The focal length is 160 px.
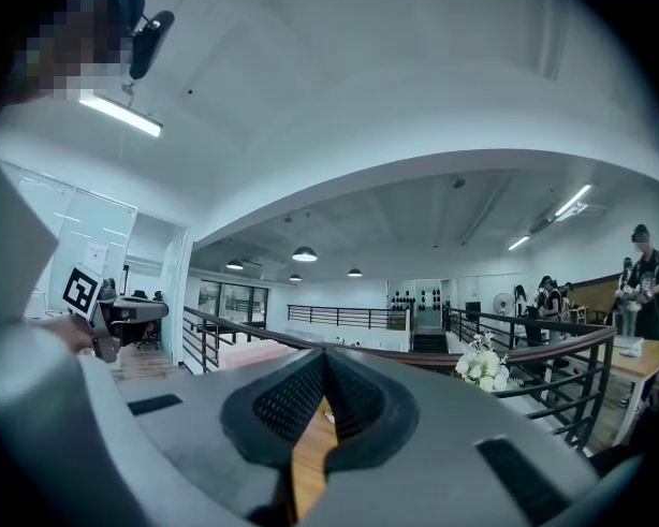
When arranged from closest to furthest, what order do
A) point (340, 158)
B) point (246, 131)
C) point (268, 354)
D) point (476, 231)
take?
point (268, 354)
point (340, 158)
point (246, 131)
point (476, 231)

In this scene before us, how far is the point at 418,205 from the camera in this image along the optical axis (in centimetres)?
352.0

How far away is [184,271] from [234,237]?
3.367 m

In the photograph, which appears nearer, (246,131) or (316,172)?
(316,172)

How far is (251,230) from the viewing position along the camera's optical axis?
474.4cm

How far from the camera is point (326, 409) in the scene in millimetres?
575

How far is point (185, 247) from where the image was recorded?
214.8 cm

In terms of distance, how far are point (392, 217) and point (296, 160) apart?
340.7 centimetres

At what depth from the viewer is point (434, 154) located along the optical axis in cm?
78.2

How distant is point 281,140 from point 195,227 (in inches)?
80.97

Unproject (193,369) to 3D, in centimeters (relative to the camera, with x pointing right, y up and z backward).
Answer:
(-200.6, -156.1, -168.6)

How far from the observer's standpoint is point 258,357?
1.677 ft

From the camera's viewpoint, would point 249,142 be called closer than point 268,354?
No

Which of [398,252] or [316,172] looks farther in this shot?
[398,252]

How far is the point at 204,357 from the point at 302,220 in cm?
375.4

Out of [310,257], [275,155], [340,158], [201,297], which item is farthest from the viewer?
[201,297]

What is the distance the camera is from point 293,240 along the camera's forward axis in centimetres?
570.0

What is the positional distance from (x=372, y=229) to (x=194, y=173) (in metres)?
4.670

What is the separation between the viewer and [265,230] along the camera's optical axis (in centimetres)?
483.3

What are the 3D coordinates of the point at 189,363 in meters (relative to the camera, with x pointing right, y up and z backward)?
(-2.214, -1.567, -1.808)

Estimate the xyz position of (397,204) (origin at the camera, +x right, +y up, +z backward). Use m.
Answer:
(1.614, 1.404, -3.569)

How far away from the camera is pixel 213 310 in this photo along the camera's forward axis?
5.388 meters

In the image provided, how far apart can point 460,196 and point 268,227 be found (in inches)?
199.43
